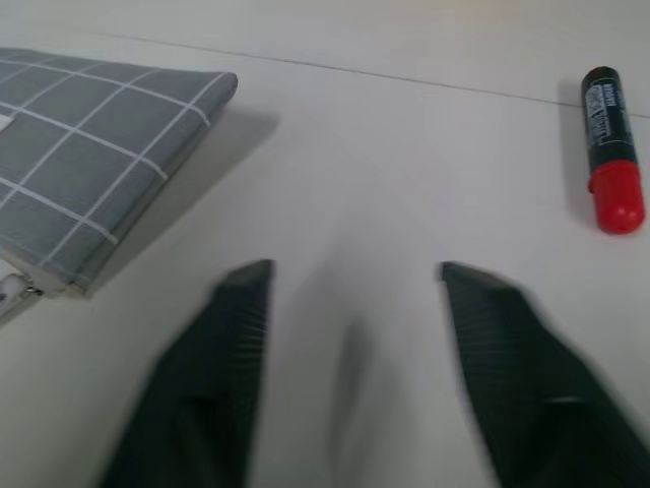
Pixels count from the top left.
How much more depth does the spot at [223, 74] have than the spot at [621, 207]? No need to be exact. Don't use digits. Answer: thirty-nine millimetres
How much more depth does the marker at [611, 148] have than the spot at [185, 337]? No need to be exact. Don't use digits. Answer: one hundred eighteen millimetres
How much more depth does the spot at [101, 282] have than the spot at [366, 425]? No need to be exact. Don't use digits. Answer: forty-five millimetres
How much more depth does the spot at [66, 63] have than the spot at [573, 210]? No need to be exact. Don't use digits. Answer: thirty-five millimetres
